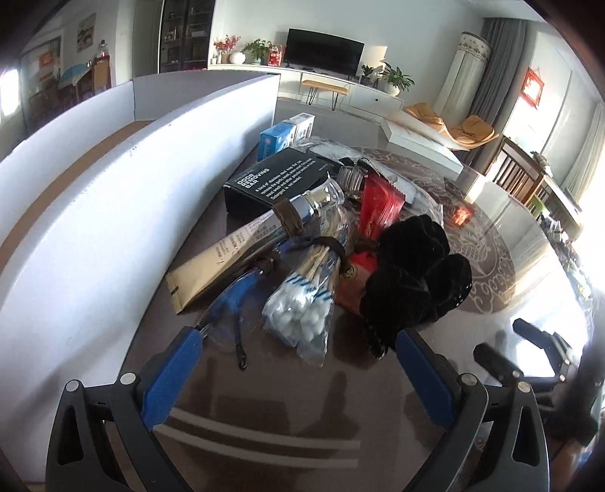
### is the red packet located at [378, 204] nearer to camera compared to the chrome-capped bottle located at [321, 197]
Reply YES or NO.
NO

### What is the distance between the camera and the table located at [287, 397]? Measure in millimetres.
Approximately 125 mm

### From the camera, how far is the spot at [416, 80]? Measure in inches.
Approximately 75.4 in

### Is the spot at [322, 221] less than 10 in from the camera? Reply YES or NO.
YES

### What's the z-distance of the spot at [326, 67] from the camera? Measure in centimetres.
Approximately 206.9 cm

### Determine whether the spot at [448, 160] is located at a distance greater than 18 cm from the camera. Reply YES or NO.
YES

